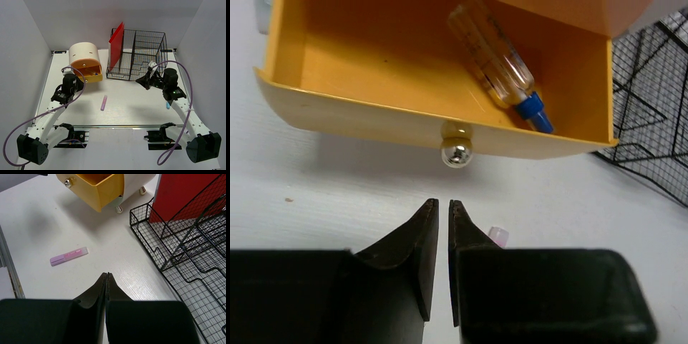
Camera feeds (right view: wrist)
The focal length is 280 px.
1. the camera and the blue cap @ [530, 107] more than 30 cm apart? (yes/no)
No
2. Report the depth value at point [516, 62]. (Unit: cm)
23.0 cm
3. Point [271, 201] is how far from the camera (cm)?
26.6 cm
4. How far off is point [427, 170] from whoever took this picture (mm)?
328 mm
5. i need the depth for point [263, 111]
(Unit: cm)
26.8 cm
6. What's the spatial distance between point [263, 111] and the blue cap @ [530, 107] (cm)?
25.0 cm
